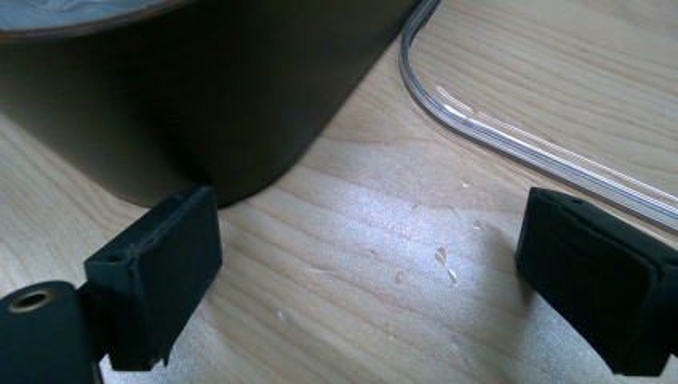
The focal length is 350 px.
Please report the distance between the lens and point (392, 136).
11.6 centimetres

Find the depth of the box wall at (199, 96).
6.9 centimetres

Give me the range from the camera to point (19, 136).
11.5 centimetres

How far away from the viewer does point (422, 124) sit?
11.9 centimetres

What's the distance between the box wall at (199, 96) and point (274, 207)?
4.4 centimetres

